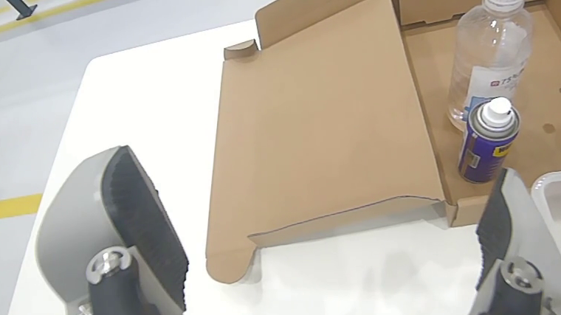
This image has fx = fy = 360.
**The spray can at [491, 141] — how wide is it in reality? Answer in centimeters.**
4 centimeters

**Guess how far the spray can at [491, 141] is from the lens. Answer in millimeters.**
308 millimeters

